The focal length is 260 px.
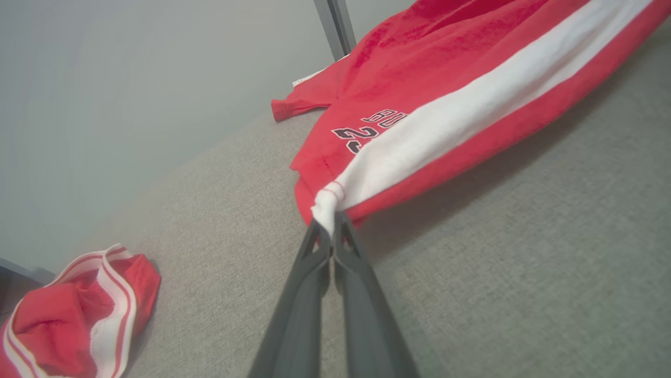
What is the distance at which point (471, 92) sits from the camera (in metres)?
0.131

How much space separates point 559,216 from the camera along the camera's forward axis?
0.428 feet

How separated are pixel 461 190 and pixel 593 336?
0.087 meters

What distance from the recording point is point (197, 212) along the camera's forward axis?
0.244m

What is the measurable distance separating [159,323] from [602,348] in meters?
0.243

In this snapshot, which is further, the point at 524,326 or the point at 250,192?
the point at 250,192

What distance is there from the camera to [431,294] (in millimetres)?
129

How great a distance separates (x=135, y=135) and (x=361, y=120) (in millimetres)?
570

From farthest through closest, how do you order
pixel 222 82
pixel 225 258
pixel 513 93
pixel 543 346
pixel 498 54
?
pixel 222 82 → pixel 225 258 → pixel 498 54 → pixel 513 93 → pixel 543 346

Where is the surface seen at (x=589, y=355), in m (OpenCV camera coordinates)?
(0.103, 0.070, 0.098)

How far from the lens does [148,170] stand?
1.938 ft

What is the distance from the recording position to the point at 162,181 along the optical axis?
33.0 centimetres

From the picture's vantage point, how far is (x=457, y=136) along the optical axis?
12.4cm

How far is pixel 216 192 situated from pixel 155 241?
0.232ft

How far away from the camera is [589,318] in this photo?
105 mm

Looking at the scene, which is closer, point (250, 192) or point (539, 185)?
point (539, 185)

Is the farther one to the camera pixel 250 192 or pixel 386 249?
pixel 250 192

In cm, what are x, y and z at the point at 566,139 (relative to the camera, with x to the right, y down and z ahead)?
(14.1, -2.7, 15.3)

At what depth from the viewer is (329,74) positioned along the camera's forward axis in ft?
0.971

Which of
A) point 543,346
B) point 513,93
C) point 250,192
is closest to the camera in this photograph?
point 543,346

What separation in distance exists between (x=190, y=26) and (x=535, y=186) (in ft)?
1.963

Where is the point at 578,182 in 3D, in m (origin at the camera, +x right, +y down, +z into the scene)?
(0.132, 0.000, 0.137)

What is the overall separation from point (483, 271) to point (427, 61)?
168 millimetres
